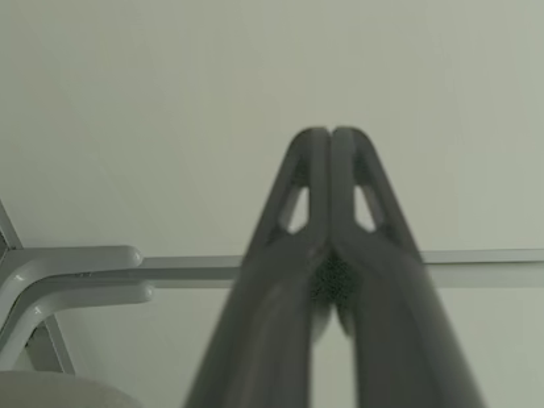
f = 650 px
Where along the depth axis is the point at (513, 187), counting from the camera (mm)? 794mm
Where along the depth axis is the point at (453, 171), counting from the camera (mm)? 785mm
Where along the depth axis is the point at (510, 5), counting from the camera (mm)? 620mm
